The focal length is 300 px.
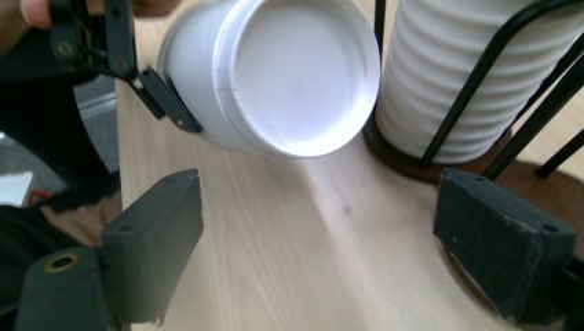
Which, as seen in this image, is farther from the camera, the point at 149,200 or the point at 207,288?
the point at 207,288

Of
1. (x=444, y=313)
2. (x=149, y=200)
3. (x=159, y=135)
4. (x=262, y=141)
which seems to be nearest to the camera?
(x=149, y=200)

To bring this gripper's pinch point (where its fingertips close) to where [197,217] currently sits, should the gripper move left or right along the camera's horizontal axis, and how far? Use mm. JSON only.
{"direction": "left", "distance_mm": 37}

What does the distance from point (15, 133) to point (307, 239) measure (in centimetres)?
37.4

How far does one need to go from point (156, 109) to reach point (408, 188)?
0.168 meters

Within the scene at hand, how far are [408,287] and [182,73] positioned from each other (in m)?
0.169

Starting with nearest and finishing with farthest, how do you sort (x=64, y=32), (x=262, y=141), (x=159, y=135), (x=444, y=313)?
(x=262, y=141), (x=64, y=32), (x=444, y=313), (x=159, y=135)

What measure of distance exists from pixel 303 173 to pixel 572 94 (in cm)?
15.3

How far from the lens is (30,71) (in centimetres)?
29.7

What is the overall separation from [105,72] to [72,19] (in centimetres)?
2.3

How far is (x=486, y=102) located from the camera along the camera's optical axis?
158mm

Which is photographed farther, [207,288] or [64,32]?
[207,288]

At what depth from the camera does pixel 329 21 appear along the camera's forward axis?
0.343 feet

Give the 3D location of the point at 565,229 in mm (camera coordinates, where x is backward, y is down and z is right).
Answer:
(-60, 13, 56)

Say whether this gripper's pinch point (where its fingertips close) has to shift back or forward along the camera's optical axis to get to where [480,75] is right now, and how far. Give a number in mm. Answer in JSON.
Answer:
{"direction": "forward", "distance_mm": 22}

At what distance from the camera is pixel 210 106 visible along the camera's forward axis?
114 millimetres

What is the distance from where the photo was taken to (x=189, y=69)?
0.121 meters

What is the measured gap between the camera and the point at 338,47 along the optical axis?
109 millimetres

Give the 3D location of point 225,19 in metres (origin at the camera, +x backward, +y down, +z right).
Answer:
(-0.096, -0.047, -0.021)

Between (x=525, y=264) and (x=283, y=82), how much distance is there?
0.273 feet

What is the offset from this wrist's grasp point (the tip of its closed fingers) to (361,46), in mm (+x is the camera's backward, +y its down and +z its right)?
(0, -51, 18)

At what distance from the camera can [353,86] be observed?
117mm

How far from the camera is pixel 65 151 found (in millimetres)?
388

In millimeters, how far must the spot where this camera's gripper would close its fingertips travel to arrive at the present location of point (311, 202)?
102

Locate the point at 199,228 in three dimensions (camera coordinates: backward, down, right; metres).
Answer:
(-0.091, 0.019, -0.028)

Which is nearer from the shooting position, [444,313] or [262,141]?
[262,141]

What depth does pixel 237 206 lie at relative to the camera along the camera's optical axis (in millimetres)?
215
